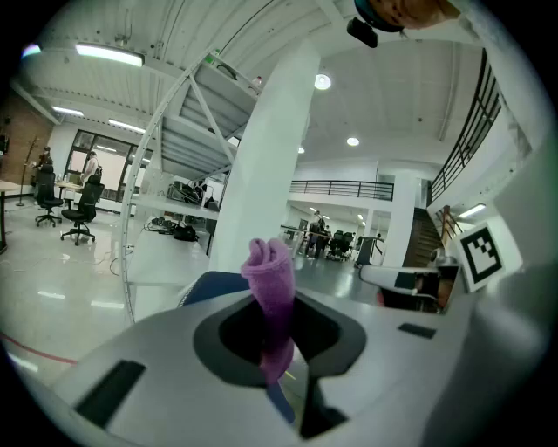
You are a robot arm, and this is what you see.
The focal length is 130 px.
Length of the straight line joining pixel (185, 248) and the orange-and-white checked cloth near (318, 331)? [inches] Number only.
not in view

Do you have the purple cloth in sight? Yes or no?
yes

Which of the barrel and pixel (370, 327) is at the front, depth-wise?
not in view

